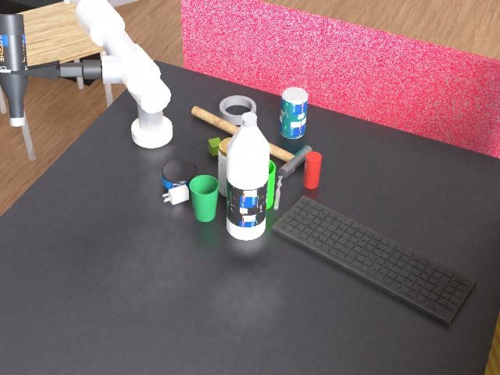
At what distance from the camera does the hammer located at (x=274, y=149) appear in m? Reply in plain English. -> Its depth is about 1.8 m.
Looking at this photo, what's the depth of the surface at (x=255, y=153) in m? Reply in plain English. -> Its depth is about 1.4 m.
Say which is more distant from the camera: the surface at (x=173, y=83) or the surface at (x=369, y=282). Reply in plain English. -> I'd go with the surface at (x=173, y=83).
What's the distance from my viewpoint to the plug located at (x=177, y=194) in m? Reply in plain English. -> Maybe 1.6 m.
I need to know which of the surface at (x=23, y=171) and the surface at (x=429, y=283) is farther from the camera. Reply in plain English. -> The surface at (x=23, y=171) is the more distant one.
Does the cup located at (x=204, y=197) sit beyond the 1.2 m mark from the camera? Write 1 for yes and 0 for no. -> 1
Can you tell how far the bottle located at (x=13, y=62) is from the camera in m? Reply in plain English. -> About 1.5 m from the camera.
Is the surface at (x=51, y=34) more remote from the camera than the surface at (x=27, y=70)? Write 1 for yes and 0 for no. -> 1
